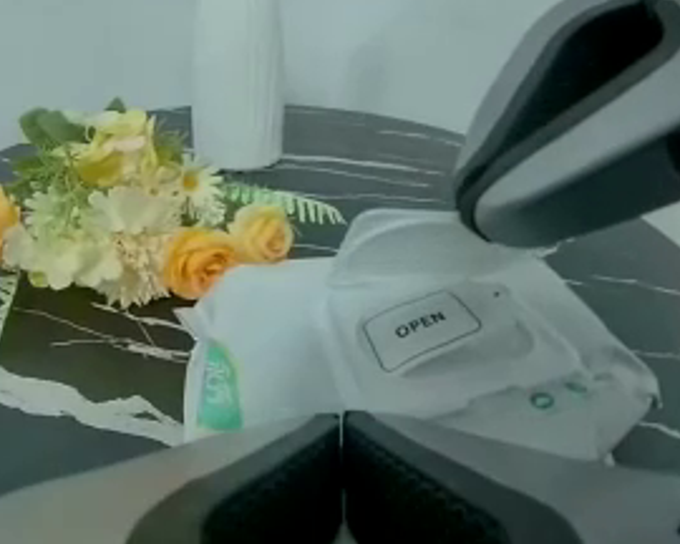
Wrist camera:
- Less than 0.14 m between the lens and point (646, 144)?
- Yes
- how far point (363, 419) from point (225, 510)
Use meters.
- ~0.049 m
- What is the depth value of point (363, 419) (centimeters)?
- ~10.5 cm
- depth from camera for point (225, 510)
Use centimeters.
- ~6.5 cm
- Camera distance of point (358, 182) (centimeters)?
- ~36.6 cm
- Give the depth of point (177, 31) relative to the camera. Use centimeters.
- ~46.7 cm
